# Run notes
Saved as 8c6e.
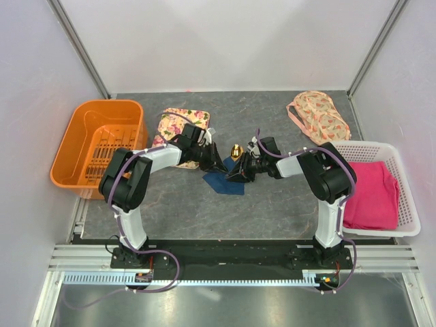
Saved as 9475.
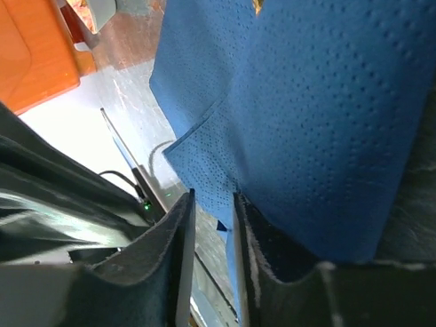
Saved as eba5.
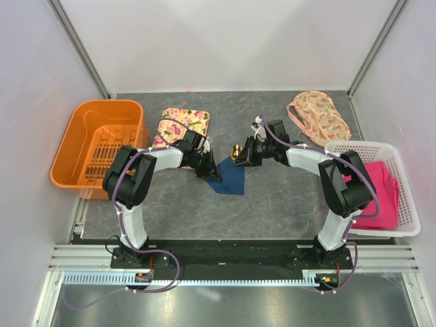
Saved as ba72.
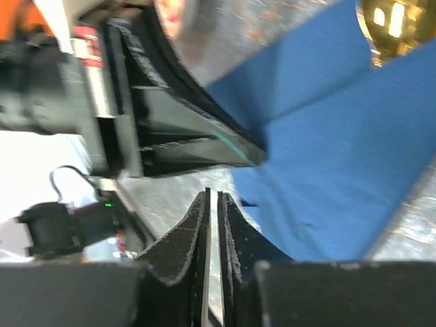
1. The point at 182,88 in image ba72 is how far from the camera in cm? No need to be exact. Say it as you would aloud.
Twenty centimetres.
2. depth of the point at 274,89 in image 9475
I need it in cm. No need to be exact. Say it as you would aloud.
Eight centimetres.
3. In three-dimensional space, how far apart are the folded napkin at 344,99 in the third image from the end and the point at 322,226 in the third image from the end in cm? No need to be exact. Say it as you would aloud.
Four centimetres.
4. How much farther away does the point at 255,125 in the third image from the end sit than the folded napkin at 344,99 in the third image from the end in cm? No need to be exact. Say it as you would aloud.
Three centimetres.
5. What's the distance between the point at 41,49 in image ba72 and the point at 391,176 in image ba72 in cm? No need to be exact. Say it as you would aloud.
Twenty centimetres.
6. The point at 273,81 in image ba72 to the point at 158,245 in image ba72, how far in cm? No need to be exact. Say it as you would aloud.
Fifteen centimetres.
